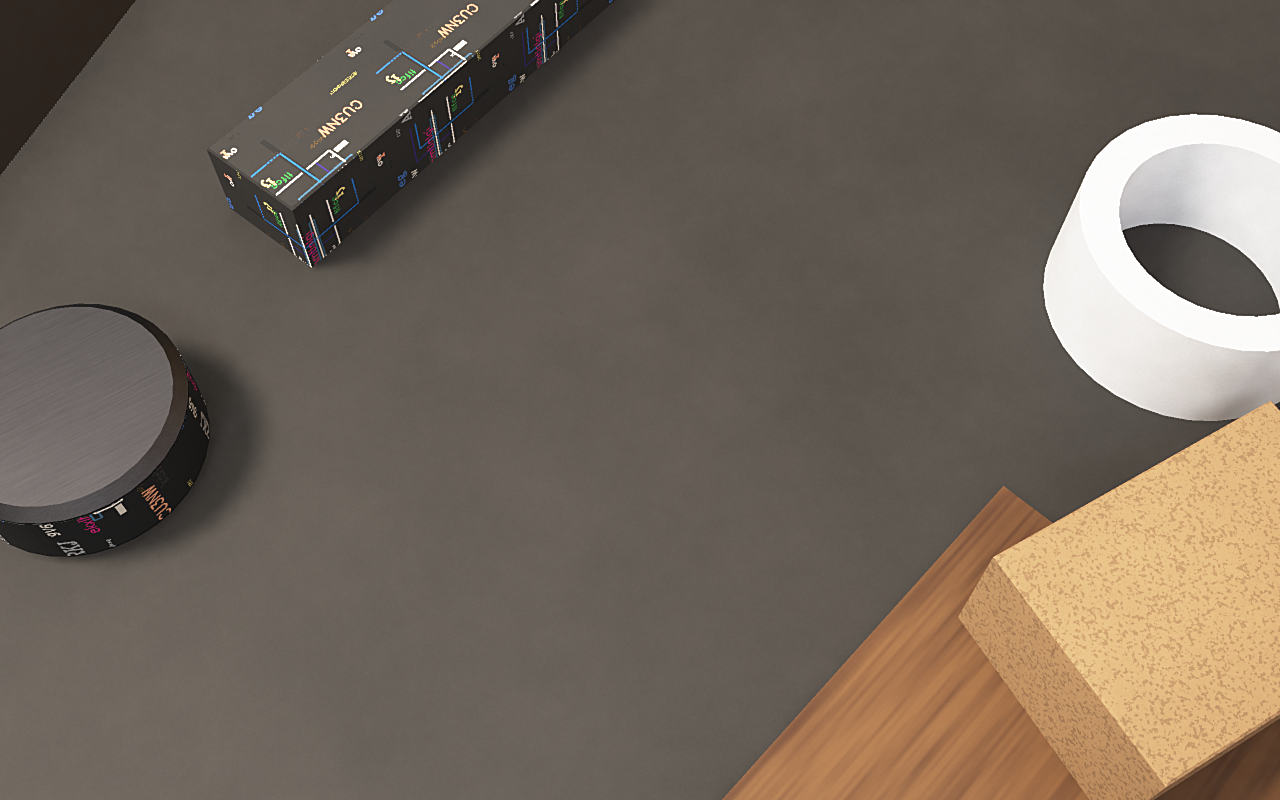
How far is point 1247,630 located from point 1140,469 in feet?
0.319

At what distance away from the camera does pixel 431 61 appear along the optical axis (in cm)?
52.7

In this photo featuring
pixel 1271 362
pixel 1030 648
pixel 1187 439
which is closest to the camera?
pixel 1030 648

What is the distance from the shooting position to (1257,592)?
1.316 ft

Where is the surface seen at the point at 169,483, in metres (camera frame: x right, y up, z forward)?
(-0.159, -0.028, 0.457)

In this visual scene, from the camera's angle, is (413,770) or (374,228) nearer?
(413,770)

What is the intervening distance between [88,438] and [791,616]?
240mm

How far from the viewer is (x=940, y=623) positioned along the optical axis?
450 millimetres

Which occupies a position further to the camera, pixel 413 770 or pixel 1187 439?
pixel 1187 439

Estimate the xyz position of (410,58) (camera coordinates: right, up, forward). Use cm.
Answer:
(-8.9, 13.3, 52.8)

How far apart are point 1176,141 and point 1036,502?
14.4cm

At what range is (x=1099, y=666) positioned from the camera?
0.389 meters

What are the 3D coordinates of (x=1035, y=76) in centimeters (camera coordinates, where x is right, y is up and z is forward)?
(16.8, 13.8, 57.6)

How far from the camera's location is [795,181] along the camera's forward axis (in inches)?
21.51

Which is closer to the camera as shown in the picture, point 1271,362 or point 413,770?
point 413,770

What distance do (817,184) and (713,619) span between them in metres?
0.191

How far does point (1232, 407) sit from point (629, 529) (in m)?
0.220

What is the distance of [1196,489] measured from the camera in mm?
418

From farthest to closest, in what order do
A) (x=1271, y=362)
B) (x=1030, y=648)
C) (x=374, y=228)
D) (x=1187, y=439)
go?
1. (x=374, y=228)
2. (x=1187, y=439)
3. (x=1271, y=362)
4. (x=1030, y=648)

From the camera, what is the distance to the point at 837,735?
1.415ft

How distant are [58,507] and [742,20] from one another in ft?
1.126

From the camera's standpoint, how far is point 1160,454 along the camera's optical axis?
486mm

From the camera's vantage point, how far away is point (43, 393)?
45.4 centimetres
